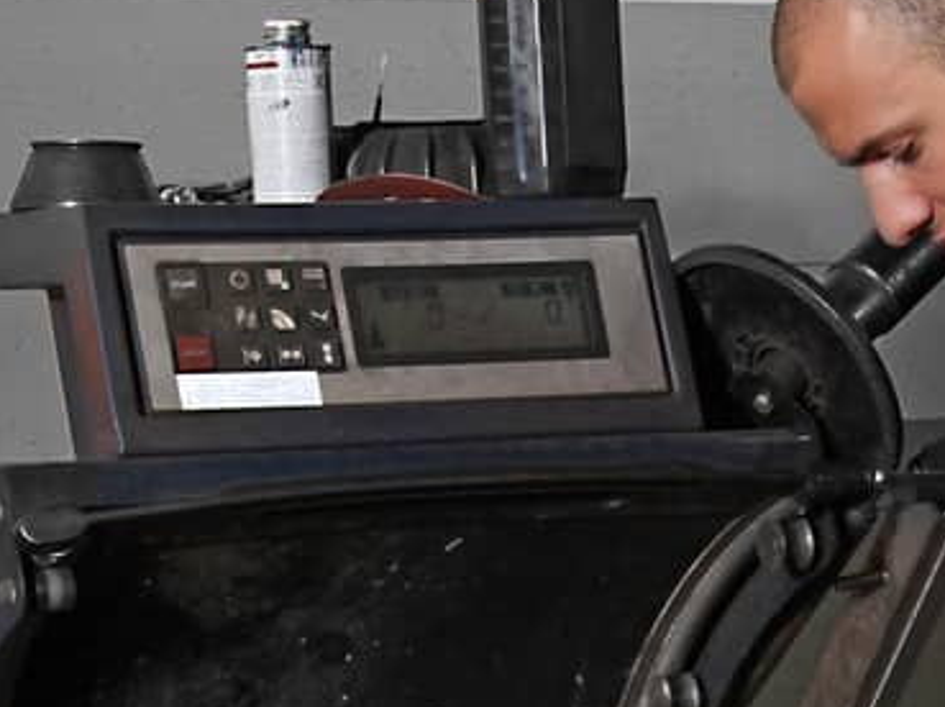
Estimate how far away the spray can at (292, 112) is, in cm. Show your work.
Edge pixels: (284, 19), (292, 205)
Actual size ≈ 11.9 cm
Size in pixels = √((292 − 284)² + (205 − 19)²) = 186 px
Focal length ≈ 3360 px
Distance from the camera = focal length × actual size ÷ size in pixels = 3360 × 11.9 ÷ 186 = 215.0 cm
